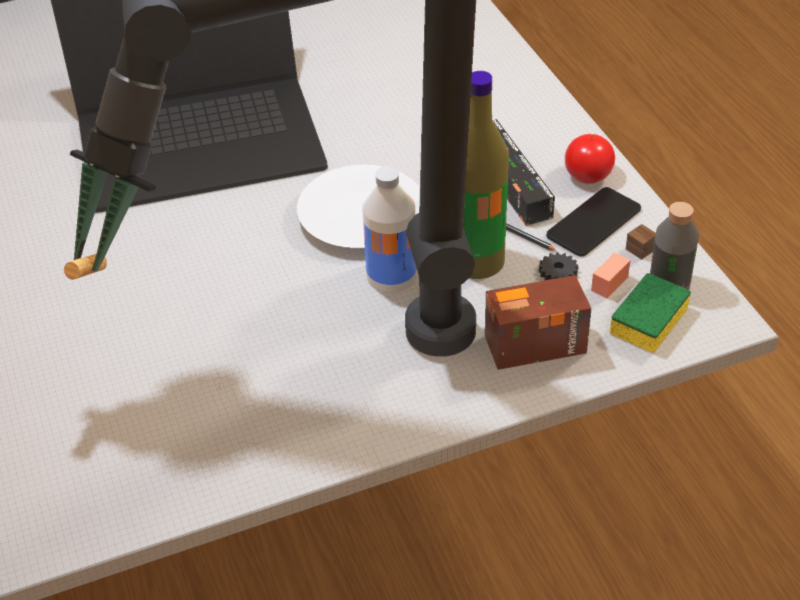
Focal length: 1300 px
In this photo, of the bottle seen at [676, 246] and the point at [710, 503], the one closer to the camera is the bottle seen at [676, 246].
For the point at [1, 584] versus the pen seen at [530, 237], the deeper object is the pen seen at [530, 237].
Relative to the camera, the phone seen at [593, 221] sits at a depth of 1.83 meters.
